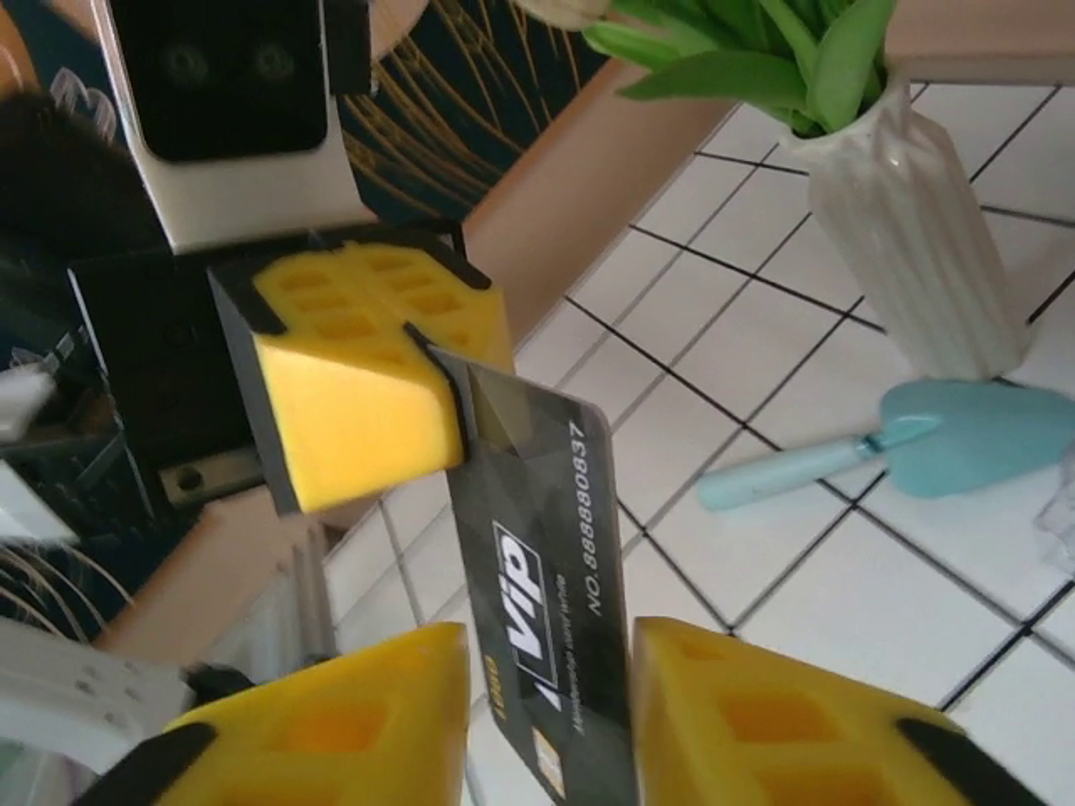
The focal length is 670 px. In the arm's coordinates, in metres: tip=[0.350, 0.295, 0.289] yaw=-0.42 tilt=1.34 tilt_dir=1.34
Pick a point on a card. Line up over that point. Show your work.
Card: pixel (541, 521)
Going straight down, the gripper lands at: (557, 658)
Offset right in the image: about 0.009 m (as if seen from straight overhead; perspective puts the point's pixel left of the landing spot)
Offset up in the image: about 0.013 m
Image right, in the arm's axes = (cos(yaw), sin(yaw)) = (cos(-0.42), sin(-0.42)) = (0.913, -0.408)
Image up, in the arm's axes = (-sin(yaw), cos(yaw)) = (0.408, 0.913)
Move = offset right * image right + offset up * image up = 0.009 * (0.913, -0.408) + 0.013 * (0.408, 0.913) = (0.014, 0.008) m
Target = tip + move = (0.350, 0.295) + (0.014, 0.008) = (0.364, 0.303) m
Length of the move = sqrt(0.014^2 + 0.008^2) = 0.016 m
Lined up to begin with (within 0.02 m)? 0.016 < 0.02, so yes
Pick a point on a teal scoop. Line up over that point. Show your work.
Teal scoop: pixel (874, 450)
Going straight down, the gripper lands at: (557, 658)
Offset right in the image: about 0.030 m
Offset up in the image: about 0.196 m
Image right, in the arm's axes = (cos(yaw), sin(yaw)) = (cos(-0.42), sin(-0.42)) = (0.913, -0.408)
Image up, in the arm's axes = (-sin(yaw), cos(yaw)) = (0.408, 0.913)
Move = offset right * image right + offset up * image up = 0.030 * (0.913, -0.408) + 0.196 * (0.408, 0.913) = (0.107, 0.167) m
Target = tip + move = (0.350, 0.295) + (0.107, 0.167) = (0.457, 0.462) m
Length of the move = sqrt(0.107^2 + 0.167^2) = 0.198 m
Lined up to begin with (within 0.02 m)? 0.198 >= 0.02, so no
